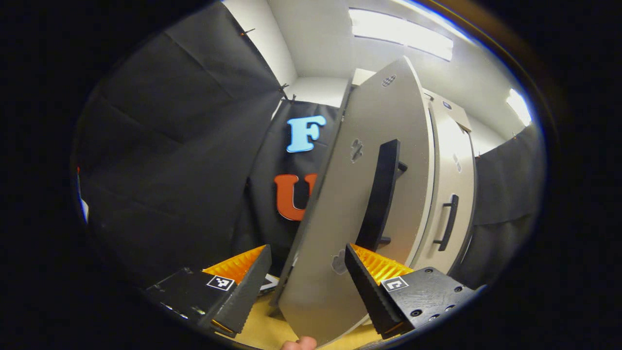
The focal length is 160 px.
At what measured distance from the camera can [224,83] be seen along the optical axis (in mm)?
562

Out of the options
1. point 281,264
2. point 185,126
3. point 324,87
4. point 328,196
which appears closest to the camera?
point 328,196

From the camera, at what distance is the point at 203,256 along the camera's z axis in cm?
59.1

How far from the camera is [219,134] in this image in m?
0.662

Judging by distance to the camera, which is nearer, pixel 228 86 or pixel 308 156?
pixel 228 86

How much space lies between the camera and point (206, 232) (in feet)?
2.080

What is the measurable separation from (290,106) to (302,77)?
150.6 centimetres

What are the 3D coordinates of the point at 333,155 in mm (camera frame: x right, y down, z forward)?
(46, -62, 378)

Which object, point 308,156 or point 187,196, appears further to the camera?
point 308,156

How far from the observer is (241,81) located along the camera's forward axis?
66.9cm

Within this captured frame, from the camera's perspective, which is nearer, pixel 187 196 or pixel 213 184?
pixel 187 196

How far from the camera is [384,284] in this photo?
0.061 m

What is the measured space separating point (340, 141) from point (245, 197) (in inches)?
30.81

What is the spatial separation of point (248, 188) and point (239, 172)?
139 millimetres

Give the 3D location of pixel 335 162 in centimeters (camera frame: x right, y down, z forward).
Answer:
(4.7, -4.0, 35.8)

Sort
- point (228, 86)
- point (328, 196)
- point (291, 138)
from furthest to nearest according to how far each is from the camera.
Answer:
1. point (291, 138)
2. point (228, 86)
3. point (328, 196)

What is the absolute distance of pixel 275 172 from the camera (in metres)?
0.951

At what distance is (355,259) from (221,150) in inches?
32.09

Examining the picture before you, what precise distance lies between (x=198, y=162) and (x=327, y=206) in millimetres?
634

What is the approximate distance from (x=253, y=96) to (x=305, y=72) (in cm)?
179.6

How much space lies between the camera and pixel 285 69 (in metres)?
1.667

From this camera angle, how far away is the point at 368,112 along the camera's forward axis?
0.992 ft

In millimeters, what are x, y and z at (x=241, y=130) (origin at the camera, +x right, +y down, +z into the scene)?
(-422, -314, 809)
